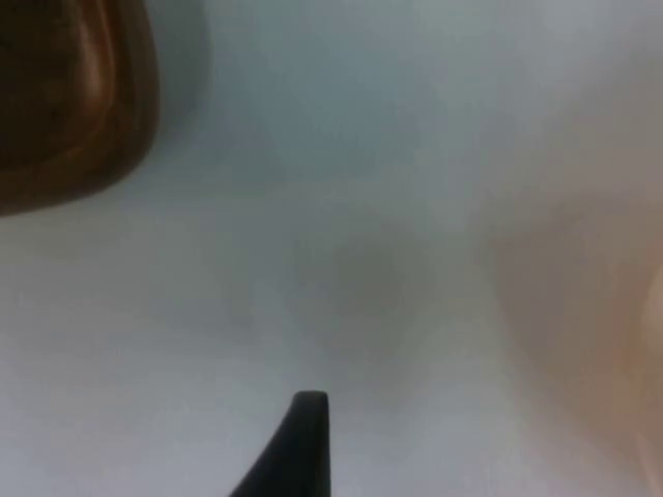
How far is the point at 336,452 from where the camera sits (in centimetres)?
16.5

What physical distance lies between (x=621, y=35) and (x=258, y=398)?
135 mm

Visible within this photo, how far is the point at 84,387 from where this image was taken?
14.8cm

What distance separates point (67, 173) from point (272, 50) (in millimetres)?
54

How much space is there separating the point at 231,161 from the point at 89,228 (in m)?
0.035

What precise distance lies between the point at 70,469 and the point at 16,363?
2.8cm

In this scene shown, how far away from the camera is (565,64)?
169mm

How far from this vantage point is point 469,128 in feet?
0.538

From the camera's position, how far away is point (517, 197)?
0.170m

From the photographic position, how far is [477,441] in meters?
0.175

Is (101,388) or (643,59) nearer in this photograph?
(101,388)

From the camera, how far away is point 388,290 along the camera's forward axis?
16.4cm

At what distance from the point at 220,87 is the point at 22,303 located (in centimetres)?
6.6

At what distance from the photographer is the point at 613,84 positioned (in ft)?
0.567

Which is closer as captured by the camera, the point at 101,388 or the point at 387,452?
the point at 101,388

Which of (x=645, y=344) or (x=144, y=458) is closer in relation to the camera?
(x=144, y=458)

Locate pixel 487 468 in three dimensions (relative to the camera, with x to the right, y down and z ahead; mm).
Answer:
(42, 58, 177)

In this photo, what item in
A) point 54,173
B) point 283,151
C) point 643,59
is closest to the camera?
point 54,173

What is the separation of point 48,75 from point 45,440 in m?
0.081

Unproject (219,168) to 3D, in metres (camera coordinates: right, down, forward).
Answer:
(-0.027, -0.022, 0.150)

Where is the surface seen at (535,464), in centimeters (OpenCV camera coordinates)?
(5.6, 5.8, 18.1)

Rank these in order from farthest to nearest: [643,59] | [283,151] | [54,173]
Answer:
[643,59] > [283,151] > [54,173]

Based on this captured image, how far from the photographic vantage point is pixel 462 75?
0.162m
